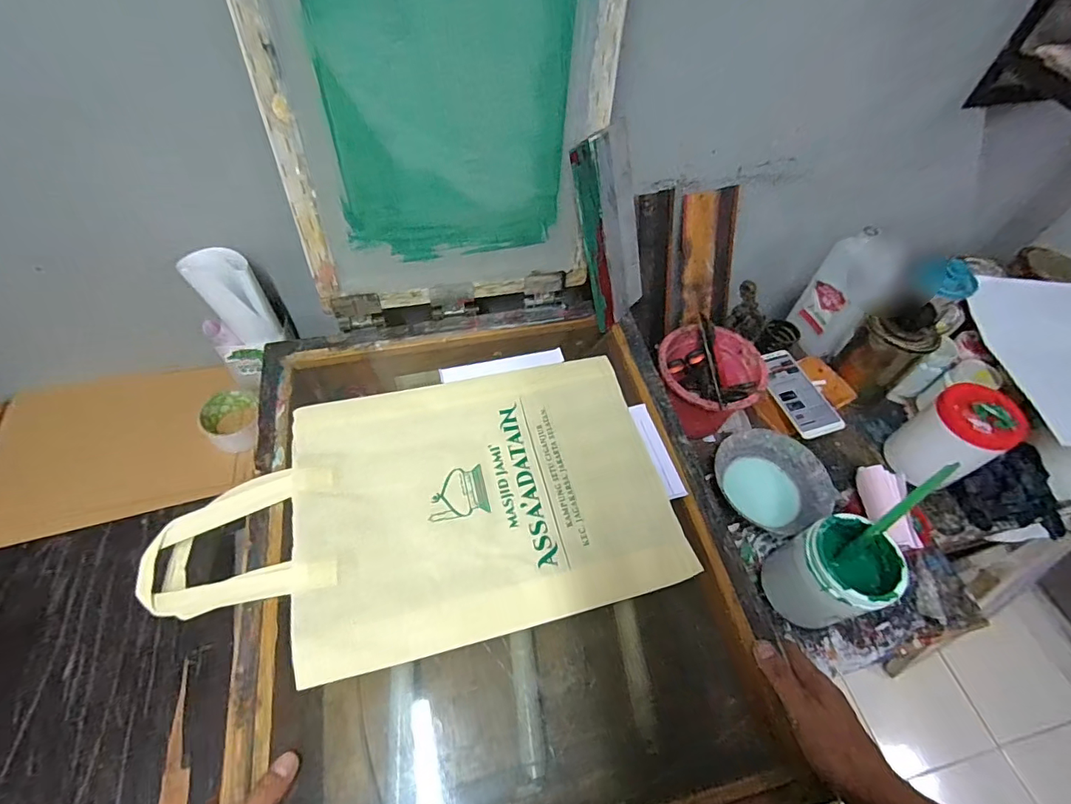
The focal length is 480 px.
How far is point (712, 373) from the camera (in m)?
0.67
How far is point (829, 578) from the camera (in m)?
0.53
